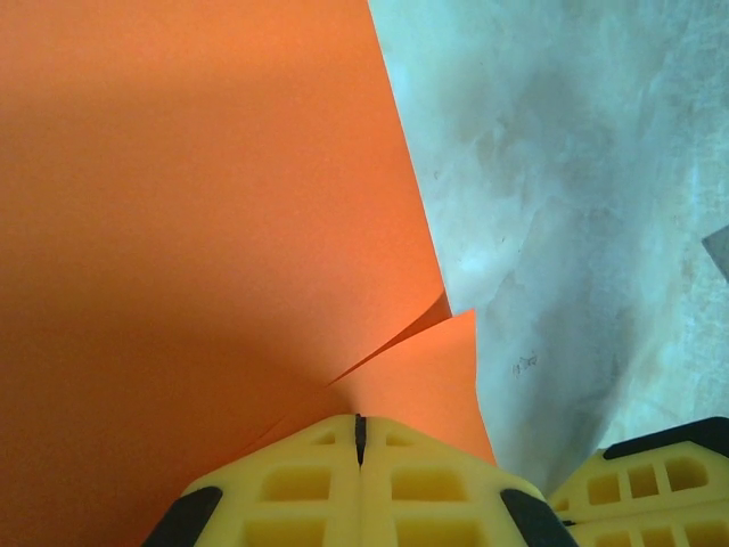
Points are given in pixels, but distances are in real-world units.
Q1. The spot at <166, 464> and the spot at <643, 131>: distance?
A1. That's roughly 218 mm.

Q2. From where this photo was taken, how far away is the spot at <540, 263>?
A2. 144 mm, roughly.

Q3. How far into the scene is the spot at <435, 388>, counting from the camera?
A3. It's 114 mm away.

Q4. From this vantage point, how far off is the spot at <162, 328>?
A4. Around 71 mm.

Q5. Need depth of the spot at <166, 464> from the camera.
A5. 73 mm or so.

Q6. how far the spot at <540, 263> from the spot at <21, 513>
A6. roughly 139 mm

Q7. From the viewpoint of this shot, is the spot at <643, 131> under 100 mm away? Yes or no?
A7. no

